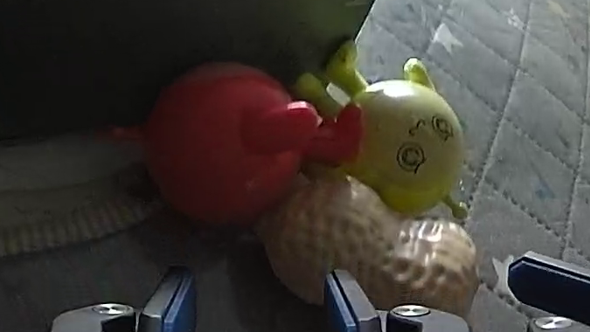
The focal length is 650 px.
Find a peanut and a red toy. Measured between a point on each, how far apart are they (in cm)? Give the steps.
Peanut: at (371, 242), depth ~ 18.6 cm
Red toy: at (231, 141), depth ~ 17.9 cm
Offset in the image plane ~ 5.0 cm
Depth offset = 18.6 - 17.9 = 0.7 cm
Total distance = sqrt(offset in the image plane**2 + depth offset**2) = sqrt(5.0**2 + 0.7**2) = 5.0 cm
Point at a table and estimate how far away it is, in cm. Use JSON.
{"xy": [563, 72], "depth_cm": 38.4}
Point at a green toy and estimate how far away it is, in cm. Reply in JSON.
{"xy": [410, 141], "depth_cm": 20.8}
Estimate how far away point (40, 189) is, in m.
0.199
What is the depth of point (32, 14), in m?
0.156
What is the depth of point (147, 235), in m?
0.202
